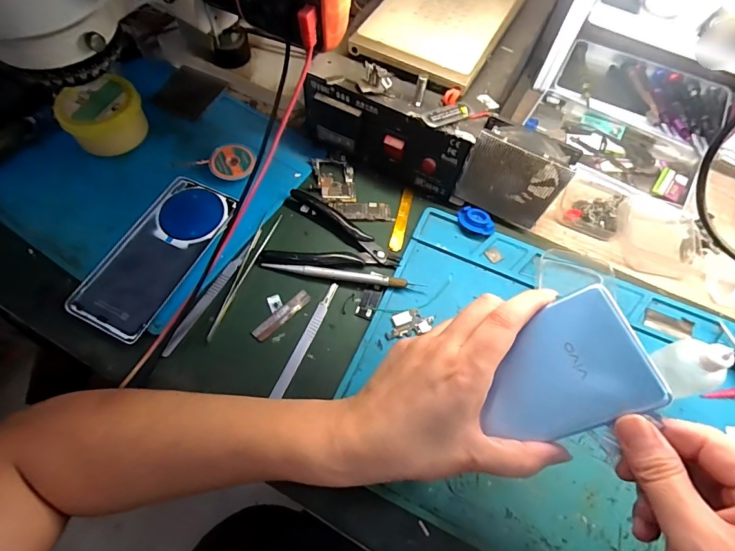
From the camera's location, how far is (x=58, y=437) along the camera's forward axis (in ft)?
0.830

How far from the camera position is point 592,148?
0.465m

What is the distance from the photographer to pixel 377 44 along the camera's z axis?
366 millimetres

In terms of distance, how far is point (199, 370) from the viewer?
33.1 cm

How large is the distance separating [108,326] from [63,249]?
3.63 inches

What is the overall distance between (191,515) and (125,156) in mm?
1038

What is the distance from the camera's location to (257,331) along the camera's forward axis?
348 mm

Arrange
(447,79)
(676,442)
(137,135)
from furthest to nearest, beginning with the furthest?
1. (137,135)
2. (447,79)
3. (676,442)

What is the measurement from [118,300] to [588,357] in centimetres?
36.1

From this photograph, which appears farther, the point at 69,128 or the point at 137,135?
the point at 137,135

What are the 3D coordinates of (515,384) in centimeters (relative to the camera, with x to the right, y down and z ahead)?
(9.4, 7.0, 27.1)

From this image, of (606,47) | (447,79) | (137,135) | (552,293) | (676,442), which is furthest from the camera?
(606,47)

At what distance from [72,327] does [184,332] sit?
0.311ft

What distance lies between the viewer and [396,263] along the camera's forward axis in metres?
0.384

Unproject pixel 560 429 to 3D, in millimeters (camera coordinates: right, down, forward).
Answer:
(116, 93, 258)

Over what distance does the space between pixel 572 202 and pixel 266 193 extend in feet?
1.008

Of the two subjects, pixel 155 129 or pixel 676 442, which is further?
pixel 155 129

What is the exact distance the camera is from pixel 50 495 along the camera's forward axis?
240 mm

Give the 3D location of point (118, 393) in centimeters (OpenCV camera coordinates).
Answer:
(-17.3, 8.2, 28.0)

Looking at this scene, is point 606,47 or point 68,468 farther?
point 606,47

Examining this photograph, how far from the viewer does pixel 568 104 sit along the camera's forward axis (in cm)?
49.8

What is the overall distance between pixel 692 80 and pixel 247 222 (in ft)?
1.781

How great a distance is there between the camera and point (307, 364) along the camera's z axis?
33.9 cm
